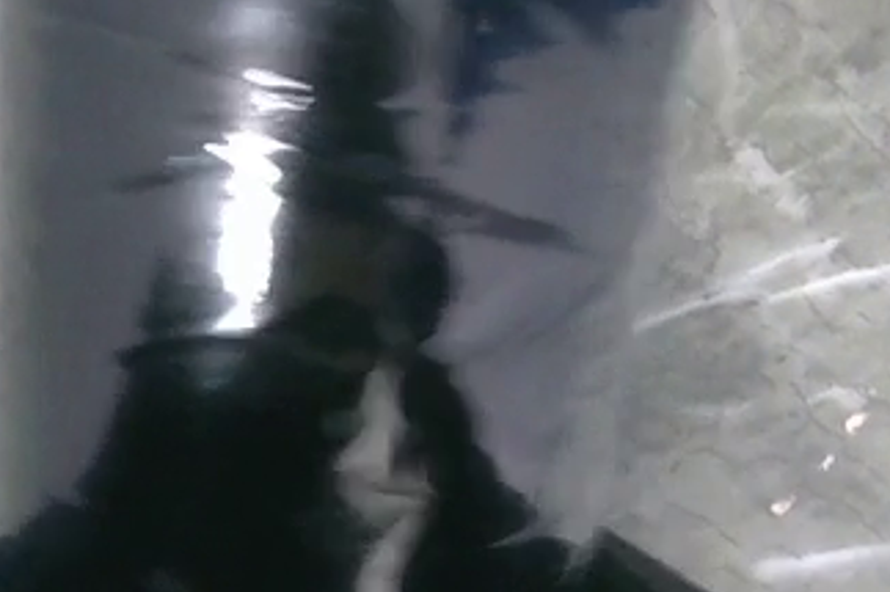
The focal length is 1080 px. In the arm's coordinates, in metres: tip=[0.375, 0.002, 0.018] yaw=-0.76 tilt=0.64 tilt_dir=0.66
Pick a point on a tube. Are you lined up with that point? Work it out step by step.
Tube: at (334, 287)
Where the gripper would land if lowered straight down: (259, 528)
Error right in the image ~ 0.005 m
Error up in the image ~ 0.039 m
Image right, in the arm's axes = (cos(yaw), sin(yaw)) = (cos(-0.76), sin(-0.76)) = (0.725, -0.689)
Image up, in the arm's axes = (-sin(yaw), cos(yaw)) = (0.689, 0.725)
Move = error right * image right + error up * image up = 0.005 * (0.725, -0.689) + 0.039 * (0.689, 0.725) = (0.030, 0.025) m
New position = tip + move = (0.375, 0.002) + (0.030, 0.025) = (0.405, 0.027) m
Distance to move = sqrt(0.030**2 + 0.025**2) = 0.039 m
Lined up (within 0.02 m)? 0.039 >= 0.02, so no
